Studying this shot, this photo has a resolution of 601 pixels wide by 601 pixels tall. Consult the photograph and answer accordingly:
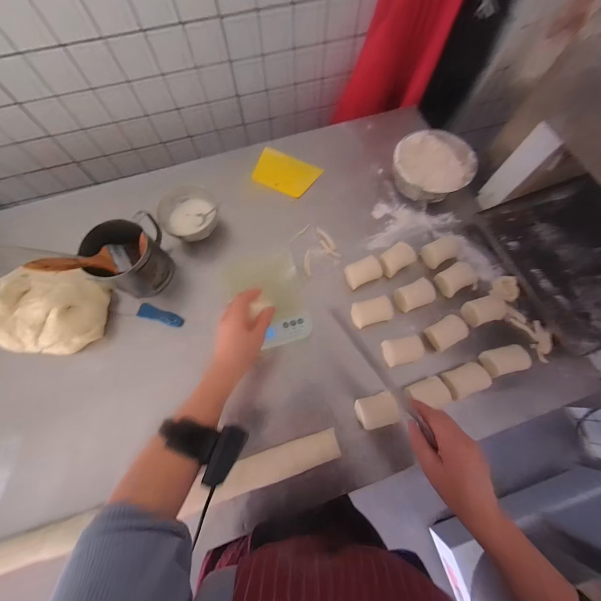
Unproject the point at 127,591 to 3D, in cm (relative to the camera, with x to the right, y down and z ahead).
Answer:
(-13.5, 22.8, 20.7)

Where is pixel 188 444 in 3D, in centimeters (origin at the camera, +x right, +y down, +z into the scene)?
(-13.5, 17.3, 31.8)

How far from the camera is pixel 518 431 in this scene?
1406 mm

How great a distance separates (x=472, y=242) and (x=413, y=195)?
0.565 feet

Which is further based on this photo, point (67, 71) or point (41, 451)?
point (67, 71)

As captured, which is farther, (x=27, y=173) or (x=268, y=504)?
(x=27, y=173)

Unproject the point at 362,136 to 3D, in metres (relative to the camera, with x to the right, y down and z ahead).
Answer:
(0.166, -0.437, 0.703)

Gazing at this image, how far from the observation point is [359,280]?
0.547 metres

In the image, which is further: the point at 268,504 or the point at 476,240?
the point at 476,240

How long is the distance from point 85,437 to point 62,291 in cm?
27.5

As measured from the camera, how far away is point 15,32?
0.627 m

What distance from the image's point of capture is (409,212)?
24.68 inches

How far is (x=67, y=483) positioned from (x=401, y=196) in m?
0.892

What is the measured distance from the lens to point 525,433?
4.545 feet

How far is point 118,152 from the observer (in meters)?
0.962

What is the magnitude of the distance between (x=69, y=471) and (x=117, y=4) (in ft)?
3.325

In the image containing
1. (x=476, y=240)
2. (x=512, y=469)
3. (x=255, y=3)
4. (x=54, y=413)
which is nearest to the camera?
(x=54, y=413)

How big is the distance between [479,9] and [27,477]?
4.651ft

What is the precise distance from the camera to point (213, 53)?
2.538 feet

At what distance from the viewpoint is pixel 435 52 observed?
720 millimetres

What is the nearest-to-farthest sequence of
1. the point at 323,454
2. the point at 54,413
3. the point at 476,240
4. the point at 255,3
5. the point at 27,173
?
the point at 323,454, the point at 54,413, the point at 476,240, the point at 255,3, the point at 27,173

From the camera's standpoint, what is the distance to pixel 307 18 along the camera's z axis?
0.761 m

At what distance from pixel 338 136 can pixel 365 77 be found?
33.8 cm
